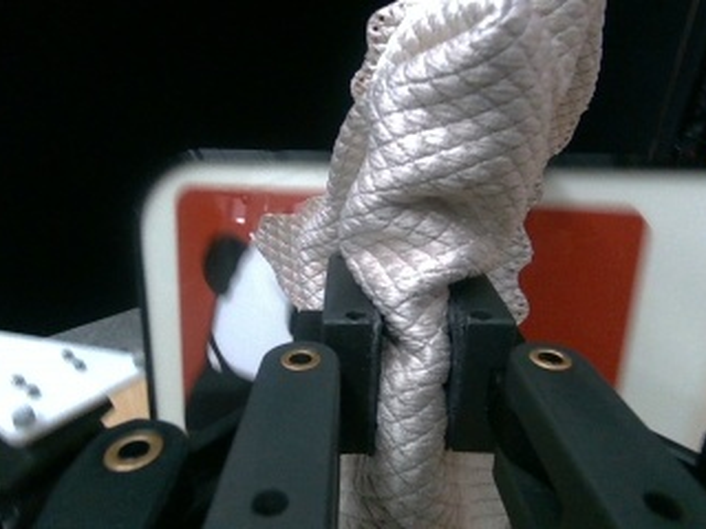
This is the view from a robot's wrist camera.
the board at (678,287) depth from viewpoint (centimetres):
13.1
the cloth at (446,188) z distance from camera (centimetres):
7.7
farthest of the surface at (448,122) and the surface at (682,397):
surface at (682,397)
